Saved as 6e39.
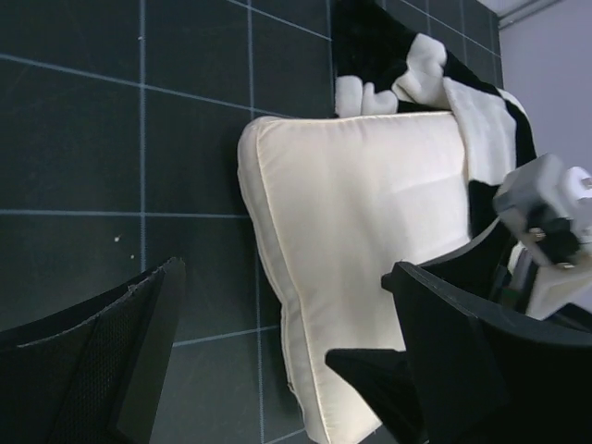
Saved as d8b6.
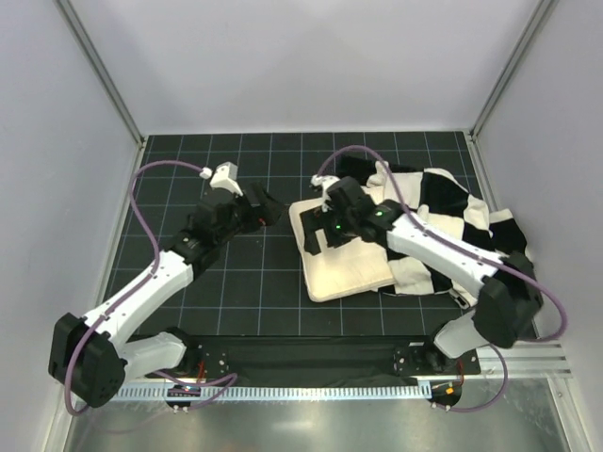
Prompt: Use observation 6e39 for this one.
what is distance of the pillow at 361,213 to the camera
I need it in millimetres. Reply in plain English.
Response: The pillow at 361,213 has a depth from the camera of 327 mm.

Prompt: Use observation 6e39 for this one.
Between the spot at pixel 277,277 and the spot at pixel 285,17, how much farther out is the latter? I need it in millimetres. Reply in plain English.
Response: Depth-wise, the spot at pixel 285,17 exceeds the spot at pixel 277,277 by 89 mm.

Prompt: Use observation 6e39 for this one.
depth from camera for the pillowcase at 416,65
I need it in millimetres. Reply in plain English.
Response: By my estimate, the pillowcase at 416,65 is 456 mm from the camera.

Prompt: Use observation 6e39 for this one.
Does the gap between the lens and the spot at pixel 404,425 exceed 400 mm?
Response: No

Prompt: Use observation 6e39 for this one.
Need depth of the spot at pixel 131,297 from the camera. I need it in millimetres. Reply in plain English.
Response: The estimated depth of the spot at pixel 131,297 from the camera is 101 mm.

